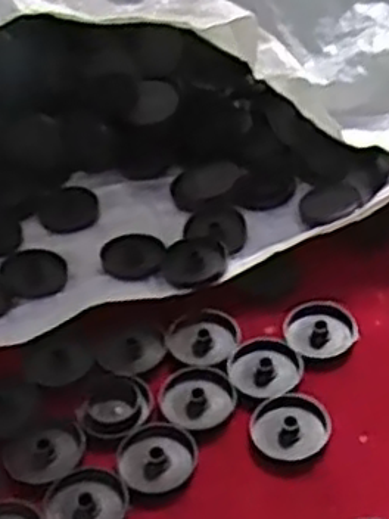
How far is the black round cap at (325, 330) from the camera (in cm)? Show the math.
Endpoints: (282, 329), (359, 329)
Physical span ≈ 3.7 cm
Apparent span = 359 - 282 = 77 px
Focal length ≈ 890 px
Distance = focal length × physical span / apparent span = 890 × 3.7 / 77 = 42.8 cm
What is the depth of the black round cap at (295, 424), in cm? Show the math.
Endpoints: (248, 428), (331, 428)
Physical span ≈ 3.6 cm
Apparent span = 331 - 248 = 83 px
Distance = focal length × physical span / apparent span = 890 × 3.6 / 83 = 38.6 cm
